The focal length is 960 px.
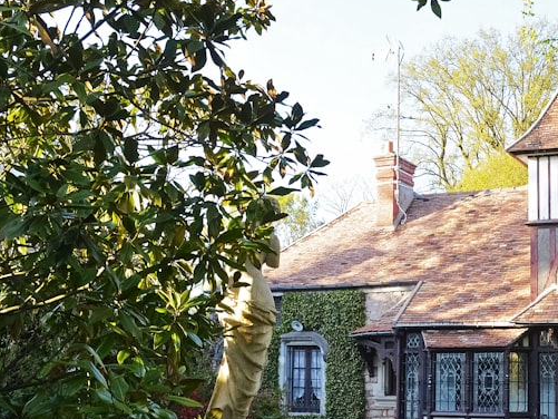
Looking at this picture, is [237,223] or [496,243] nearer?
[237,223]

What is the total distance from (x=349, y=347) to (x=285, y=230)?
19788mm

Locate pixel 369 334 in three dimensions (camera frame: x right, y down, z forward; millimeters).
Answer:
(2078, 2886, 21795)

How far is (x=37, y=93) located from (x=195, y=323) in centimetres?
148

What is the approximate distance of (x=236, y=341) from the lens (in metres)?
7.00

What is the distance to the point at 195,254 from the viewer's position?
203 inches

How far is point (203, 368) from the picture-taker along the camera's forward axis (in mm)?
13939

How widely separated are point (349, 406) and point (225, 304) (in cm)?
1637

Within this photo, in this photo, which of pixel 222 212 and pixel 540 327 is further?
pixel 540 327

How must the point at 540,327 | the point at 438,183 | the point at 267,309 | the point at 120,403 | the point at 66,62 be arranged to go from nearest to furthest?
the point at 120,403
the point at 66,62
the point at 267,309
the point at 540,327
the point at 438,183

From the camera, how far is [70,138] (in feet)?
19.7

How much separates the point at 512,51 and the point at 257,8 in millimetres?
26575

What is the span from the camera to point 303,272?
80.4 feet

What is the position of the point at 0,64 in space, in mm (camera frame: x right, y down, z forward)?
(-1205, -627, 4298)

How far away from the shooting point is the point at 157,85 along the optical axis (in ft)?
17.0

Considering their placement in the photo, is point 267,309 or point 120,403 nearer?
point 120,403

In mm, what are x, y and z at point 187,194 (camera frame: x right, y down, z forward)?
(-487, -78, 5199)

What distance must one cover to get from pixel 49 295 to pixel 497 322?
16127 millimetres

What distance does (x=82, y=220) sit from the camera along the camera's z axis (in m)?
4.01

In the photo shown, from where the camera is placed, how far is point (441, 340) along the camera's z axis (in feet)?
65.5

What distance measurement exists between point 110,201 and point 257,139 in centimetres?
139

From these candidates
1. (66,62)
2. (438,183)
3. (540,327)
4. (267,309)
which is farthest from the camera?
(438,183)

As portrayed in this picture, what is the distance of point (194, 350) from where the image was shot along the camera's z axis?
524 centimetres
